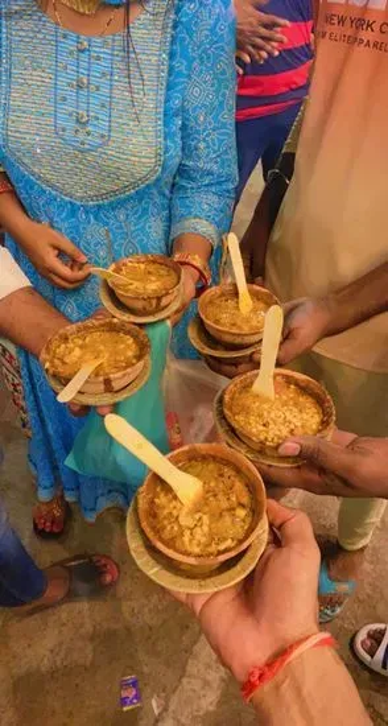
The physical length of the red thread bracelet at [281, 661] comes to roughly 6.7 cm.
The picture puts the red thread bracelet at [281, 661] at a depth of 54.0 cm.
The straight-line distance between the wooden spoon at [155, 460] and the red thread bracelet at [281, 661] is 15.3 cm.
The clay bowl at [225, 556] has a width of 8.5 cm.
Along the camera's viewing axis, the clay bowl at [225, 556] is 53.0 cm out.
